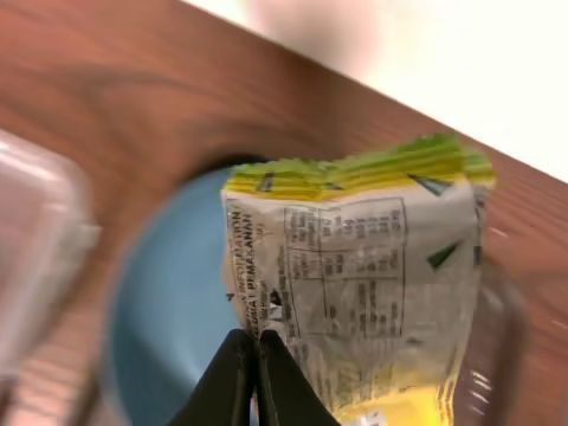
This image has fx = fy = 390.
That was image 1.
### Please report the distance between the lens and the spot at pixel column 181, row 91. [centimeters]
roughly 28.9 cm

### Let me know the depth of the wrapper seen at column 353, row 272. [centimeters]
roughly 10.4 cm

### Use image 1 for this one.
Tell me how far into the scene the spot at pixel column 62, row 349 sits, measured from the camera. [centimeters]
roughly 23.8 cm

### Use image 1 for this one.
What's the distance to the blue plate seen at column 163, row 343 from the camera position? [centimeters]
roughly 25.2 cm

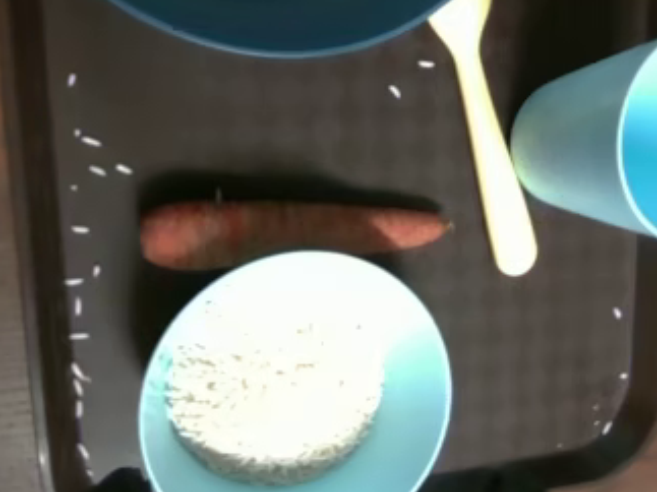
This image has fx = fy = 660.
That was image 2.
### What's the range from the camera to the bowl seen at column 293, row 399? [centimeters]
roughly 28.0 cm

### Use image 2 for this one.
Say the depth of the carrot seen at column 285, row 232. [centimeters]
roughly 26.0 cm

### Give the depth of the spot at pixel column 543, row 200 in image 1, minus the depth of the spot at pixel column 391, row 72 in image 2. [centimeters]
8.4 cm

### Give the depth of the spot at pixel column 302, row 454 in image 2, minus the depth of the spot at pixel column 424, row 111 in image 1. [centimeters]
-5.8 cm

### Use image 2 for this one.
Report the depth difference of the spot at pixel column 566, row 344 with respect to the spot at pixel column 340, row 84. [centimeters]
roughly 5.1 cm

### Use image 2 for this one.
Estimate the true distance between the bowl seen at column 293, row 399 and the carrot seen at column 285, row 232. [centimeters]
roughly 7.3 cm

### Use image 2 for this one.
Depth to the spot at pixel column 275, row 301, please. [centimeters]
roughly 27.0 cm

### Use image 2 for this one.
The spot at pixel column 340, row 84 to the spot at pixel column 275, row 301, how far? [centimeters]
roughly 9.5 cm

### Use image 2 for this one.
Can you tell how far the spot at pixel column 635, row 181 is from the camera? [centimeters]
roughly 28.0 cm

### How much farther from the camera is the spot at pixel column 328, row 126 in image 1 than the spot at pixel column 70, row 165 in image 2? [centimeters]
6.9 cm

